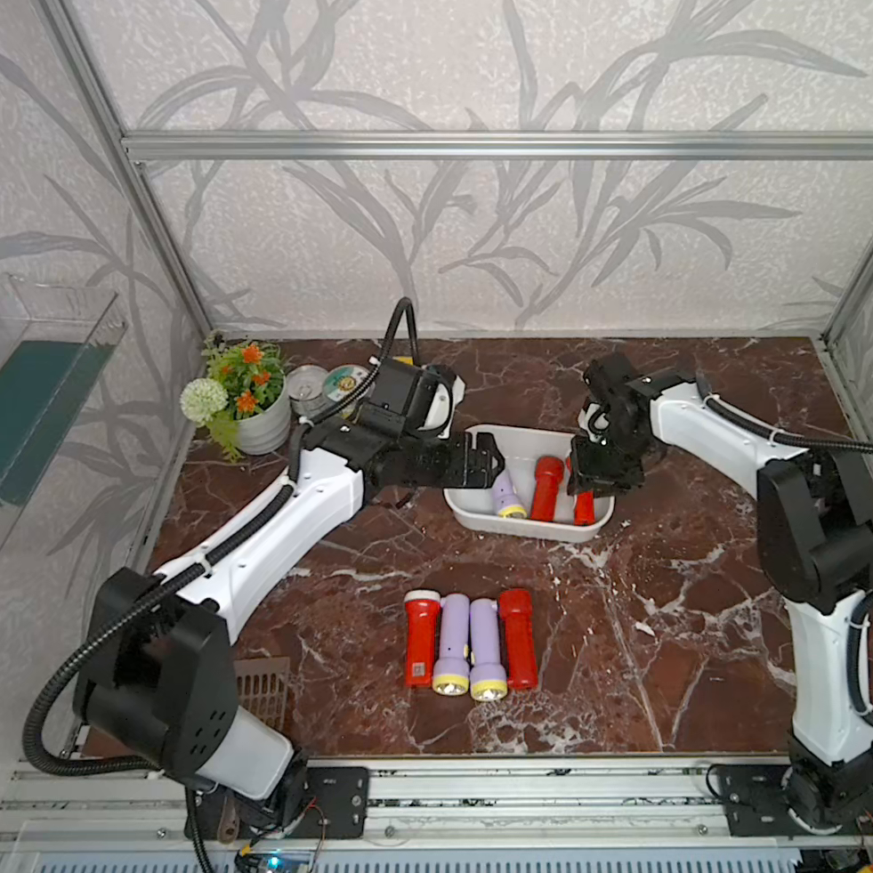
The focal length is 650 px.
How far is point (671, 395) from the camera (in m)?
0.72
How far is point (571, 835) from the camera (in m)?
0.74
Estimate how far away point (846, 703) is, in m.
0.62
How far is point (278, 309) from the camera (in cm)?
123.0
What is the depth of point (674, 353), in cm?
121.4
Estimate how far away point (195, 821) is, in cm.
71.9
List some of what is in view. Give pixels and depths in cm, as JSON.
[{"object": "potted orange flower plant", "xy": [243, 400], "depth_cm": 96.9}]
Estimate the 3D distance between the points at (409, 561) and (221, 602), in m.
0.51
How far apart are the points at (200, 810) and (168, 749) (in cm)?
39.0
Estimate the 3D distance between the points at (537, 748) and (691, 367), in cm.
70.1
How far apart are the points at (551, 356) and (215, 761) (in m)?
0.84
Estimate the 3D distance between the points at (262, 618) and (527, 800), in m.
0.41
